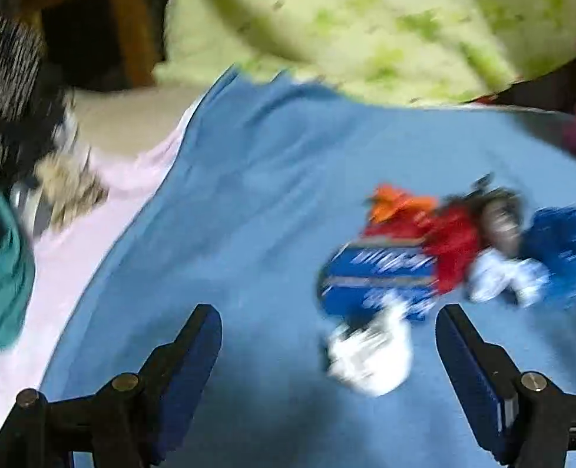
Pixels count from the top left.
<question>depth of the blue packet at 377,276
[cm]</question>
<answer>28.9</answer>
<question>Roughly how far is the blue sheet at 268,459 from the white crumpled wrapper at 374,353 in the actual scene? [cm]</question>
<answer>10.9</answer>
<question>Out of the red wrapper at 450,240 and the white crumpled wrapper at 374,353, which is closer in?</question>
<answer>white crumpled wrapper</answer>
<question>What distance is the blue sheet at 268,459 from the camera at? [cm]</question>
<answer>21.5</answer>
<question>Please estimate how far the blue packet at 377,276 lies from the blue crinkled wrapper at 565,243. [cm]</question>
<answer>16.9</answer>
